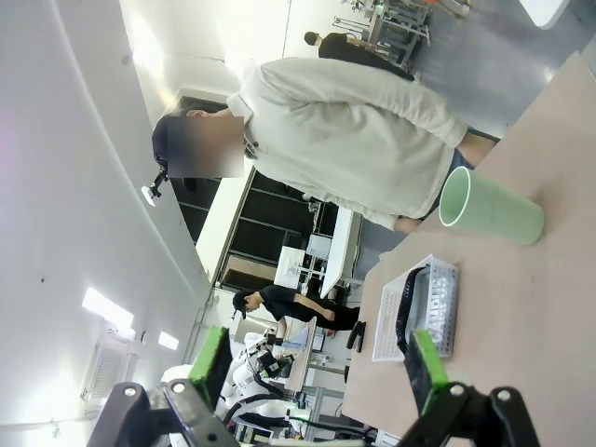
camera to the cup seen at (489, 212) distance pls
0.40 metres.
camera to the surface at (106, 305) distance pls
2.42 metres.
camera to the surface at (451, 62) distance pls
2.67 metres.
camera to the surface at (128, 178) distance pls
2.44 metres.
